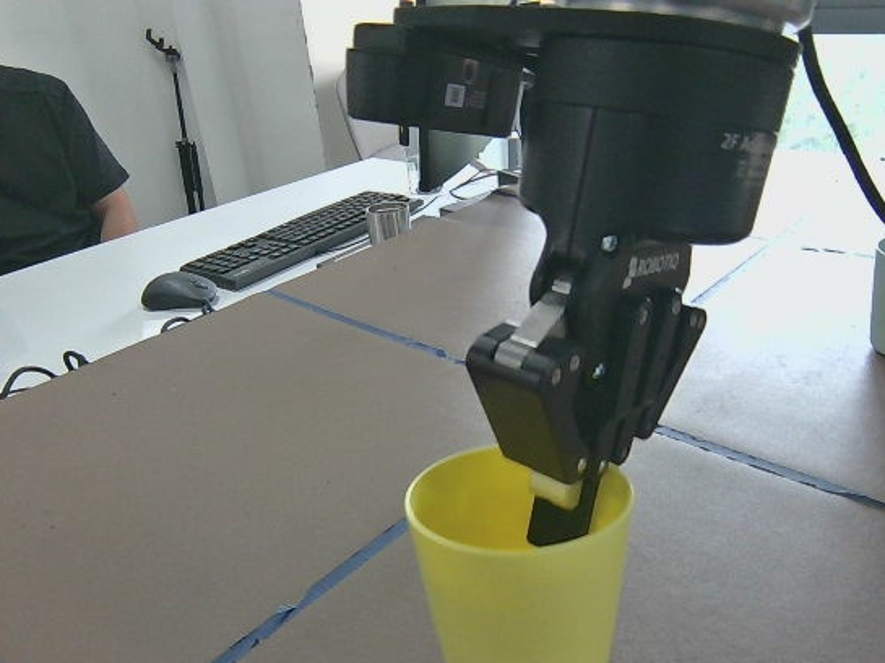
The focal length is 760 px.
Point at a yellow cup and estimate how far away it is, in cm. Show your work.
Position in the image: (525, 616)
Opposite edges: (423, 578), (618, 603)
Apparent size = √((618 - 423)² + (603 - 578)²) = 197 px
Actual size ≈ 6.7 cm
Depth = focal length × actual size / apparent size = 760 × 6.7 / 197 = 25.8 cm
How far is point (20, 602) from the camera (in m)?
0.44
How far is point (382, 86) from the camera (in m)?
0.24
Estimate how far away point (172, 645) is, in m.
0.40
